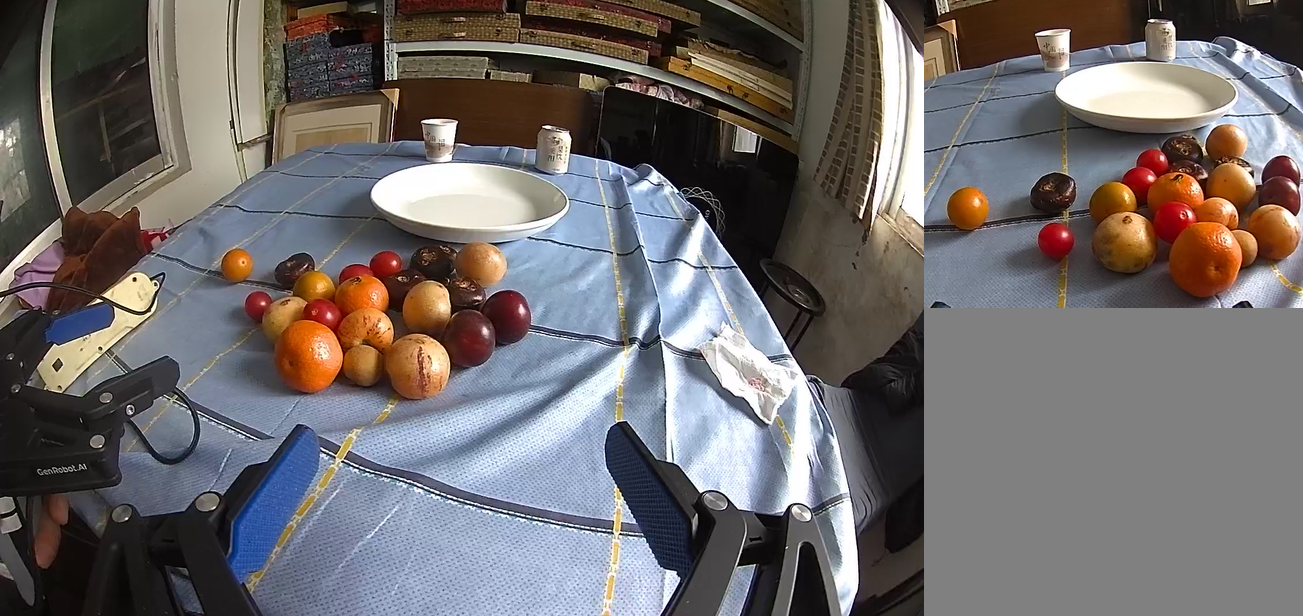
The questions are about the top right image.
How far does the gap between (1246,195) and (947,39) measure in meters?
1.421

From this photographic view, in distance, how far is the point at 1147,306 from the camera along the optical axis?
0.193m

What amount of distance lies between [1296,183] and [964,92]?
0.596 metres

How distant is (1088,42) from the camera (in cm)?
145.4

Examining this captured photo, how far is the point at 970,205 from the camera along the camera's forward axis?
0.855 feet

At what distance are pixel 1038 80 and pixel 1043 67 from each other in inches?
3.68

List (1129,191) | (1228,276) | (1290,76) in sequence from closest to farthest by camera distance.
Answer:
(1228,276)
(1129,191)
(1290,76)

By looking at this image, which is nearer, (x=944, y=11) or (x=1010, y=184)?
(x=1010, y=184)

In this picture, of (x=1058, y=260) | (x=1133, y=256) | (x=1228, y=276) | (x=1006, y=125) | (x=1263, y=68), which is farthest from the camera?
(x=1263, y=68)

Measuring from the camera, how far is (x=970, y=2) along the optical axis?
1.323 m

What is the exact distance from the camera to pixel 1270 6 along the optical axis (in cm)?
140.8

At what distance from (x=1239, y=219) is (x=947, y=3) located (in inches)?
60.67

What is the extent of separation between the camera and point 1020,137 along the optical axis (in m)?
0.417

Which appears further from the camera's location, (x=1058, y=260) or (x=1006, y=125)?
(x=1006, y=125)

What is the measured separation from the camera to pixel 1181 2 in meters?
1.365

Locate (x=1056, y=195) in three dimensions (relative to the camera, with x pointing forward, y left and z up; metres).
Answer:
(0.279, 0.048, -0.035)

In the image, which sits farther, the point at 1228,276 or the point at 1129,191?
the point at 1129,191

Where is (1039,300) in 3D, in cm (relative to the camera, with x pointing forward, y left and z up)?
(20.2, 4.9, -9.6)

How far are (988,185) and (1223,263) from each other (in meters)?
0.249

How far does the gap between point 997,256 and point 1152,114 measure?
11.22 inches

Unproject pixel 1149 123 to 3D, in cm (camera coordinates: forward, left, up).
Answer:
(36.5, -3.9, 3.4)

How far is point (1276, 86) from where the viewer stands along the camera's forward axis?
1.892ft

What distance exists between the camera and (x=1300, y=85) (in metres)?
0.557
